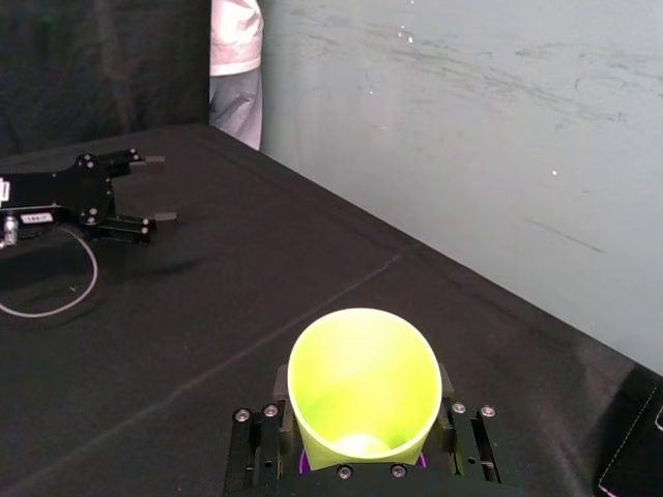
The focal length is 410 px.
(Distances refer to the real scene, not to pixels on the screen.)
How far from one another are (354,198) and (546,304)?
48.4cm

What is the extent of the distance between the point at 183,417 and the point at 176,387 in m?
0.030

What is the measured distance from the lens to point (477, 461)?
0.462 feet

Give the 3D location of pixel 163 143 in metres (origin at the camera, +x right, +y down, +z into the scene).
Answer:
(-0.312, -0.202, 0.733)

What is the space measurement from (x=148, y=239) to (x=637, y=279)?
640mm

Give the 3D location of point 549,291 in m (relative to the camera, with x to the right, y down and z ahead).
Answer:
(0.363, 0.062, 0.689)

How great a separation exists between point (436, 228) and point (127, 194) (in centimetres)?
56.1

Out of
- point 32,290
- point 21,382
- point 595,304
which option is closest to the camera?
point 21,382

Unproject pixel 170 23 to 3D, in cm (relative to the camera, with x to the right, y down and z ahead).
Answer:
(-29.1, -40.9, 71.2)

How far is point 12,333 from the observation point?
363 mm

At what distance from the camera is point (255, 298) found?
41.8 centimetres

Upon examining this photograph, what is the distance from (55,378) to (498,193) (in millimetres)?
661

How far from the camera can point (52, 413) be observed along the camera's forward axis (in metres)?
0.304

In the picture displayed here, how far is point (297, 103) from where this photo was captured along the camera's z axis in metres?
1.026

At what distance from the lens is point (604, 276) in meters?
0.614

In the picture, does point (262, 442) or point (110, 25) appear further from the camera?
point (110, 25)

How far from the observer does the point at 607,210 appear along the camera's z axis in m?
0.578

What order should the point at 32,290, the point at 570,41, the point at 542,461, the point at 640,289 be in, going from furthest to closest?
1. the point at 640,289
2. the point at 570,41
3. the point at 32,290
4. the point at 542,461

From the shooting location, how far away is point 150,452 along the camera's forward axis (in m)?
0.285

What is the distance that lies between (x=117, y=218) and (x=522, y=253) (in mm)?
621

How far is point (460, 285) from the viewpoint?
17.77 inches

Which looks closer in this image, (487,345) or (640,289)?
(487,345)
